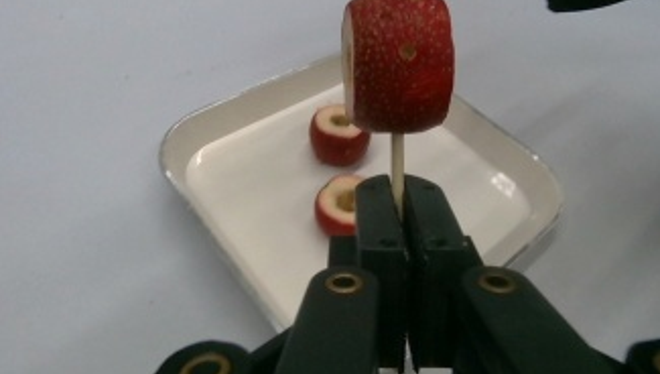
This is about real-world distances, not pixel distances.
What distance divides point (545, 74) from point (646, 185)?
0.10m

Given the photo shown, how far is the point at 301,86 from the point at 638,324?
7.89 inches

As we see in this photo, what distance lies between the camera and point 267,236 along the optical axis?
0.20 metres

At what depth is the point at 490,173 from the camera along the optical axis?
22.9 centimetres

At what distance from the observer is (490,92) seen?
27.7cm

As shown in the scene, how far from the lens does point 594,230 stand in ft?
0.70

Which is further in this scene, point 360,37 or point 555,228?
point 555,228

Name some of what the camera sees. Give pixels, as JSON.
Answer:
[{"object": "wooden skewer", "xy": [399, 157]}]

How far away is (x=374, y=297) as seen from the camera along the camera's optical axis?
0.213 ft

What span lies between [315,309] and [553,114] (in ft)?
0.84

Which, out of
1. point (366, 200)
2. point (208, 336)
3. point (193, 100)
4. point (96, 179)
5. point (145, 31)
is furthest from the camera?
point (145, 31)

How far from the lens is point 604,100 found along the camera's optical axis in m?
0.28

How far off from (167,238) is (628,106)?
28.8cm

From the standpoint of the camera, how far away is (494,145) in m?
0.23

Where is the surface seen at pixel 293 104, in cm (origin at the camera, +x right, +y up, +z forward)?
(-2.0, 4.7, 25.1)

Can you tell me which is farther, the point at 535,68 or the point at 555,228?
the point at 535,68

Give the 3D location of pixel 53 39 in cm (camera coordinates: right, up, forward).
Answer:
(-17.1, 9.1, 27.9)

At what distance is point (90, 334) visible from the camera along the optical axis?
0.554ft
